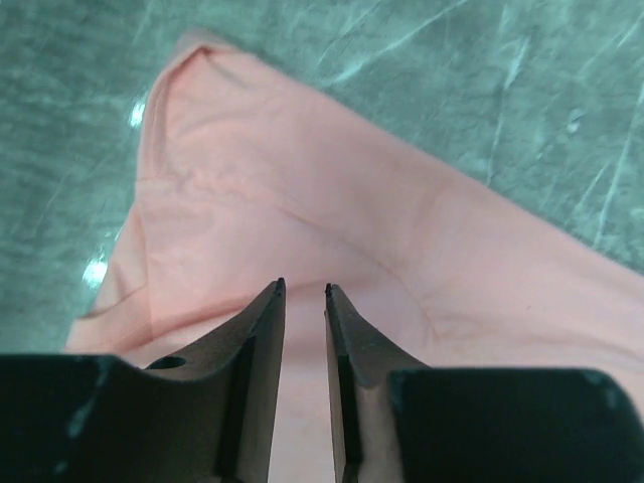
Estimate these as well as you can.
the surface at 602,164 distance from viewpoint: 27.5 centimetres.
d(the surface at 430,166, the surface at 39,65): 23.2 centimetres.
true distance the surface at 400,228 to the surface at 585,127: 14.5 centimetres.
the surface at 585,127 camera distance: 26.6 centimetres.
farther from viewpoint the surface at 204,73 vs the surface at 400,228: The surface at 400,228.
measured distance the surface at 204,73 to the surface at 602,164: 27.2 centimetres.
the surface at 144,15 depth (from camera): 21.3 centimetres.
sensor-to-surface at 39,65 distance: 21.1 centimetres.
